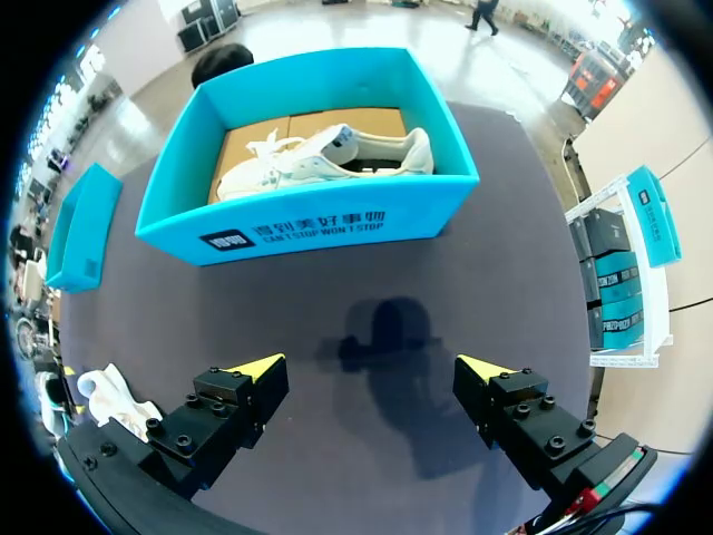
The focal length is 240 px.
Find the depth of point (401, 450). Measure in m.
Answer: 0.254 m
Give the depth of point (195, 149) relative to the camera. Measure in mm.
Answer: 259 mm
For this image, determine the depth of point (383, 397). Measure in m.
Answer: 0.272 m
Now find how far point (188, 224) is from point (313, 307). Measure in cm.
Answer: 18.2 cm
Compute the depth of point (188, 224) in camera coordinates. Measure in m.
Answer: 0.176 m
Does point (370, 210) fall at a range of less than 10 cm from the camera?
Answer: no
